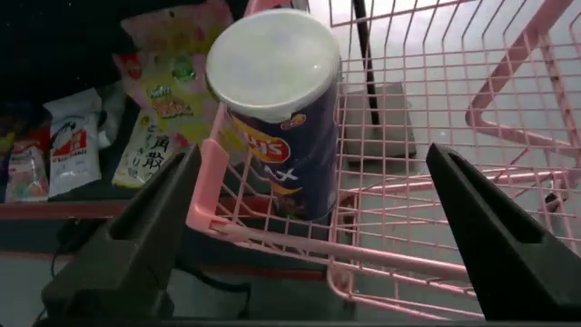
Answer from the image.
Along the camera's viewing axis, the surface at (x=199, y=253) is 0.97m out.
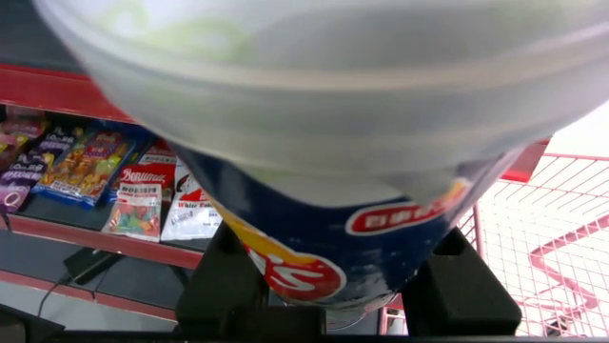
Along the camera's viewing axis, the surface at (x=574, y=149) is 0.51m out.
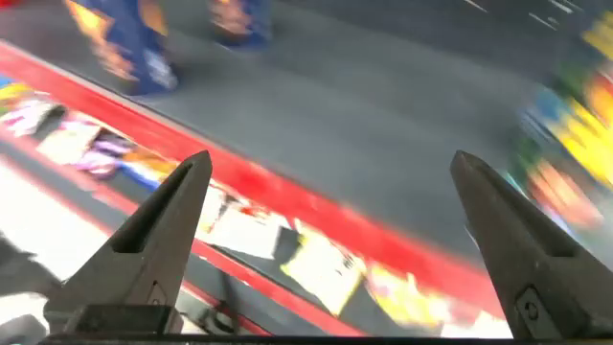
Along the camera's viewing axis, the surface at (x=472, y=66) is 0.42m out.
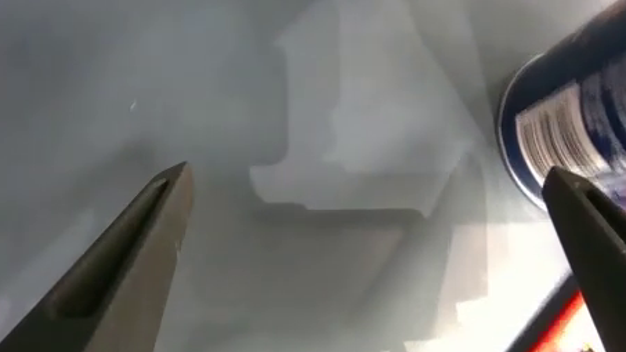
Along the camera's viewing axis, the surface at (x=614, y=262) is 0.09m out.
